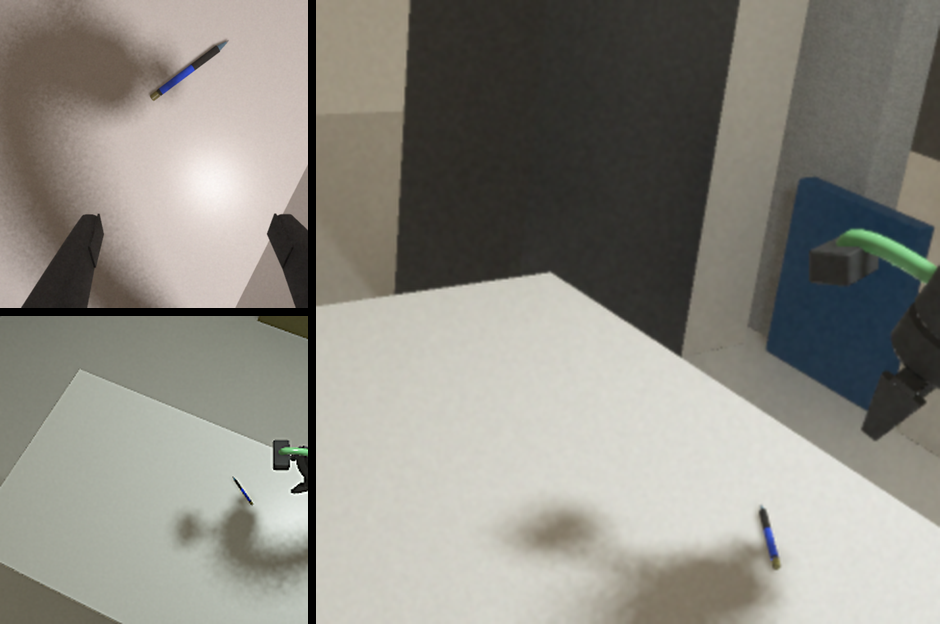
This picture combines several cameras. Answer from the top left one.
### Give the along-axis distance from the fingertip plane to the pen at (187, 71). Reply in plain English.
Approximately 165 millimetres.

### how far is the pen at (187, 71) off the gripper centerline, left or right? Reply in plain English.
Roughly 15 millimetres right.

